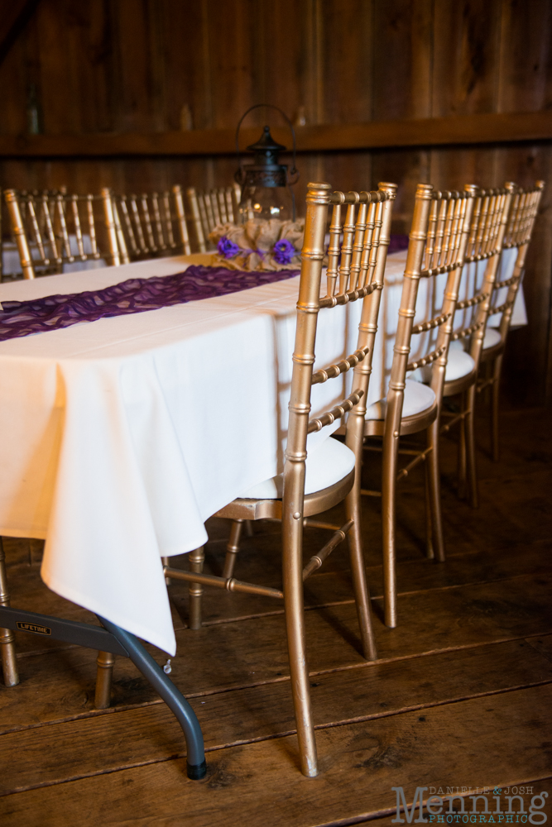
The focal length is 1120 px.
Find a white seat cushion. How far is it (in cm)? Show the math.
Location: (316, 474)
Endpoints: (246, 499), (352, 453)
Span in pixels = sqrt((352 - 246)**2 + (499 - 453)**2) = 116 px
Actual span ~ 20.3 cm
Depth = focal length * actual span / span in pixels = 1120 * 20.3 / 116 = 196.0 cm
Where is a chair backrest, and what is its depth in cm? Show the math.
Location: (340, 290)
Endpoints: (298, 521), (355, 193)
Span in pixels = sqrt((355 - 298)**2 + (521 - 193)**2) = 333 px
Actual span ~ 54.3 cm
Depth = focal length * actual span / span in pixels = 1120 * 54.3 / 333 = 182.6 cm
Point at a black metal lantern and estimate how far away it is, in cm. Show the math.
Location: (266, 178)
Endpoints: (264, 103), (267, 219)
Span in pixels = sqrt((267 - 264)**2 + (219 - 103)**2) = 116 px
Actual span ~ 27.8 cm
Depth = focal length * actual span / span in pixels = 1120 * 27.8 / 116 = 268.4 cm
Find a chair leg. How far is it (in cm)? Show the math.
Location: (297, 648)
Endpoints: (295, 522), (309, 777)
Span in pixels = sqrt((309 - 295)**2 + (777 - 522)**2) = 255 px
Actual span ~ 42.7 cm
Depth = focal length * actual span / span in pixels = 1120 * 42.7 / 255 = 187.5 cm
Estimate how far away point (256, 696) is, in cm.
206.8
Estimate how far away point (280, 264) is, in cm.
255.7
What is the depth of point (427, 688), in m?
2.082
